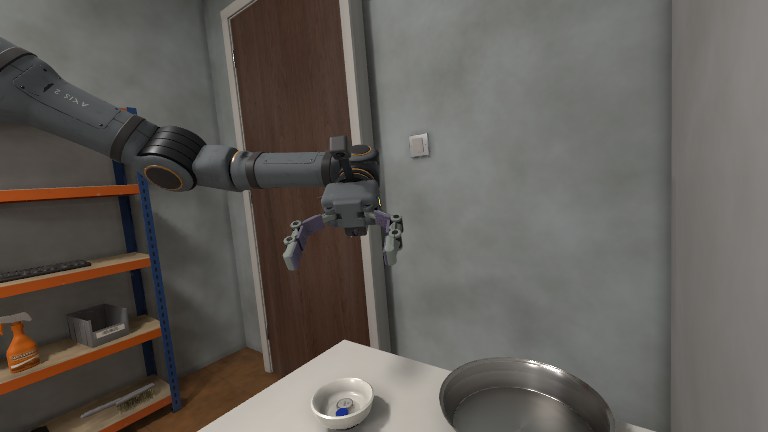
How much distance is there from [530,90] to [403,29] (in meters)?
0.559

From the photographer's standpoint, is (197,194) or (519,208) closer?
(519,208)

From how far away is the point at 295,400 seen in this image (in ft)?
1.321

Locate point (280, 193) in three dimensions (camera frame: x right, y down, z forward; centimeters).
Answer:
(-53.2, -11.6, 168.6)

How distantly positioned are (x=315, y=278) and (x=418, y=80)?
3.323 ft

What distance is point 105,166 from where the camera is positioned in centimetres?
168.8

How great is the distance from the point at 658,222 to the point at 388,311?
103.5 cm

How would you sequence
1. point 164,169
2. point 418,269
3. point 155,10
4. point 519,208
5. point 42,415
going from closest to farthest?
point 164,169 → point 519,208 → point 418,269 → point 42,415 → point 155,10

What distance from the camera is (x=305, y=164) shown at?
1.775 ft

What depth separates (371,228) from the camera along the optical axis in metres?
1.408

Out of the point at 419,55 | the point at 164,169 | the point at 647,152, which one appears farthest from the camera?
the point at 419,55

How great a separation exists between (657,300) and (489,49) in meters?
0.911

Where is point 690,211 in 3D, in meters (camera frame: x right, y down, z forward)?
(0.572, -0.008, 0.612)

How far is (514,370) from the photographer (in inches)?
14.82

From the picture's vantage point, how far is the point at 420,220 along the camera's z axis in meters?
1.337

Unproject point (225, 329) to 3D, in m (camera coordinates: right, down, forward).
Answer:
(-1.056, 0.756, 2.184)

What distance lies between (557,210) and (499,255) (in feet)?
0.805

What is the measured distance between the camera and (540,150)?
104.3cm

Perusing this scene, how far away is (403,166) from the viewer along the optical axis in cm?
135.2

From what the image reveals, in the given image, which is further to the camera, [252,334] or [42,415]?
[252,334]

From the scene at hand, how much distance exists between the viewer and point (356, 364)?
1.550ft

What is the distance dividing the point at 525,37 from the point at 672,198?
62.3 cm

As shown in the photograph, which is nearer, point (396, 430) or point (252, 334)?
point (396, 430)
